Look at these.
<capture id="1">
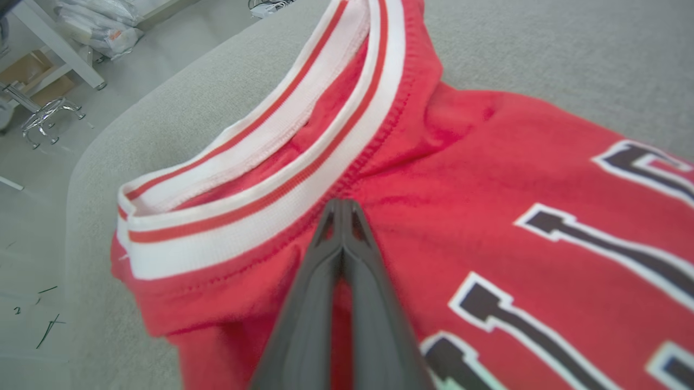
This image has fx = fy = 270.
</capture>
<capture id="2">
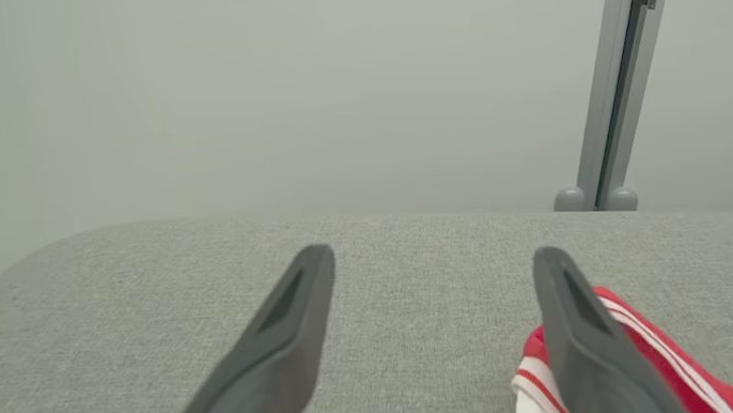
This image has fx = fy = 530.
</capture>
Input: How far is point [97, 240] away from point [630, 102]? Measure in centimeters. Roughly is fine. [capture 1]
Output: About 32cm.
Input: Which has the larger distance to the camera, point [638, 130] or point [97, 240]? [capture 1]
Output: My answer is point [97, 240].
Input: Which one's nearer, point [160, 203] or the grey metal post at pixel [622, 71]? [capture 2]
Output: The grey metal post at pixel [622, 71] is closer to the camera.
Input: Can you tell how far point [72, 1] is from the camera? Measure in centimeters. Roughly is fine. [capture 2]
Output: 69cm.
